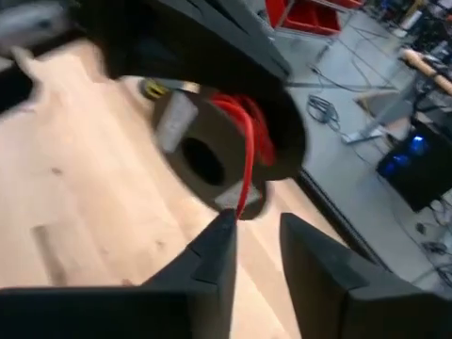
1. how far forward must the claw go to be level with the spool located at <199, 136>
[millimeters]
42 mm.
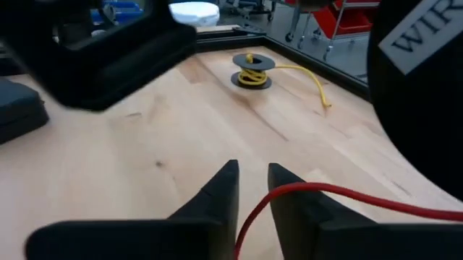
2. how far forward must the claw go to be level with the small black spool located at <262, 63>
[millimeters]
284 mm.
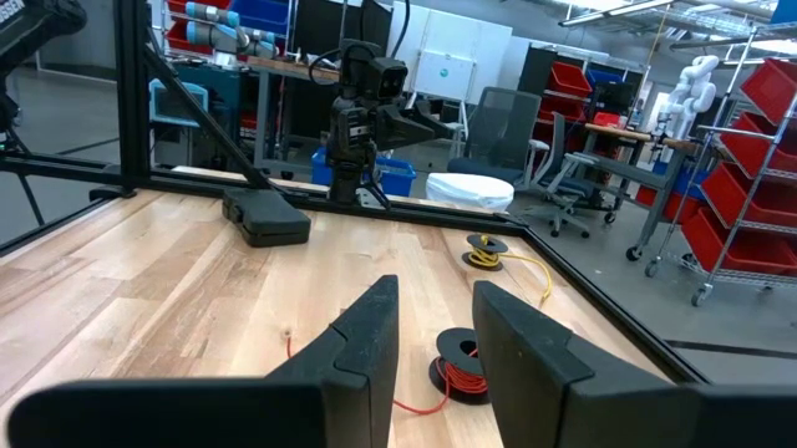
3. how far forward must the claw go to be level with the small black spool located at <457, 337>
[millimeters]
223 mm.
